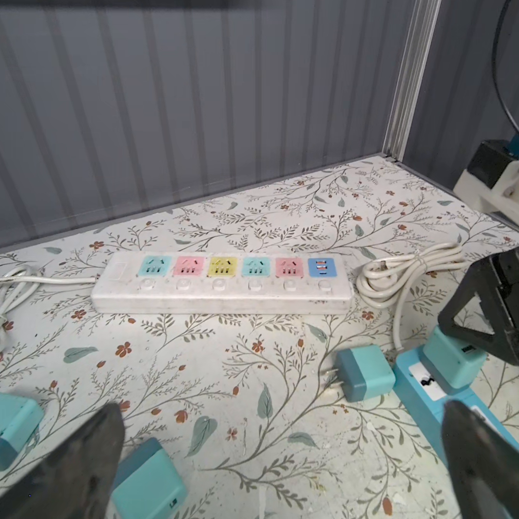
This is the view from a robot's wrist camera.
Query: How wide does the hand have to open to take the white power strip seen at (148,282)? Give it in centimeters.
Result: 7.4 cm
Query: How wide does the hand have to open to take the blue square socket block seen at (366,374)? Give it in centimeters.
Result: 5.1 cm
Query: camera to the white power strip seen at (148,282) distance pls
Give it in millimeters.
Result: 381 mm
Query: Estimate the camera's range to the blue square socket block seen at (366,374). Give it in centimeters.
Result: 30.4 cm
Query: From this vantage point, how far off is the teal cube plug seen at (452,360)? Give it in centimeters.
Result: 27.4 cm
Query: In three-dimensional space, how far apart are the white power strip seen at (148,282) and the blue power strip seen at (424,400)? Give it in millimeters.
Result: 309 mm
